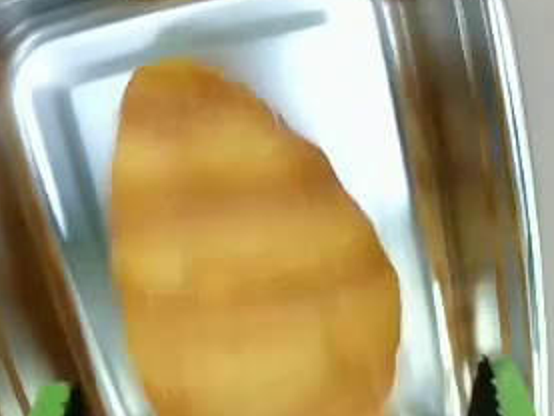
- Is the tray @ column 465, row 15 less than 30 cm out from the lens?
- Yes
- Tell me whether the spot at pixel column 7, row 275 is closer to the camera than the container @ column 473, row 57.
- No
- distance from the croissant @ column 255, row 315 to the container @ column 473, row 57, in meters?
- 0.07 m
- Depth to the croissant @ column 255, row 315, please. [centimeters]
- 15 cm
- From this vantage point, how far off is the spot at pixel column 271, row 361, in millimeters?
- 157 mm
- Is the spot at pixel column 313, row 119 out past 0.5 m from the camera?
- No
